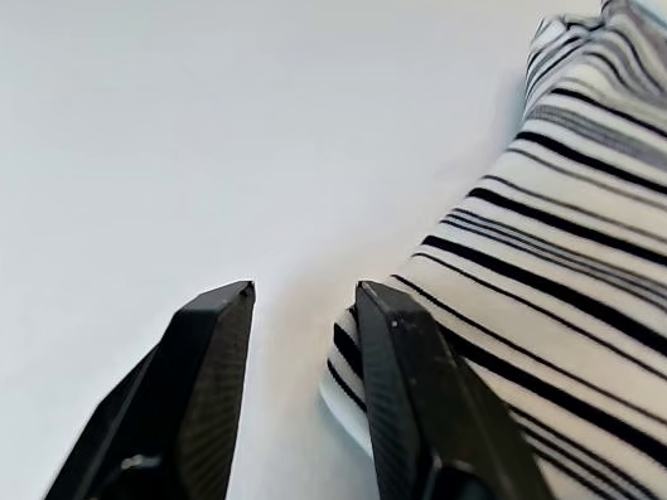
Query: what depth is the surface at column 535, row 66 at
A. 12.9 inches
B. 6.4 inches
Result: B
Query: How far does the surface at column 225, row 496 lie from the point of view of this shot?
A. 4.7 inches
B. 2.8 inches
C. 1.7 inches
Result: B
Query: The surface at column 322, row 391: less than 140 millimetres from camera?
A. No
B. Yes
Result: B
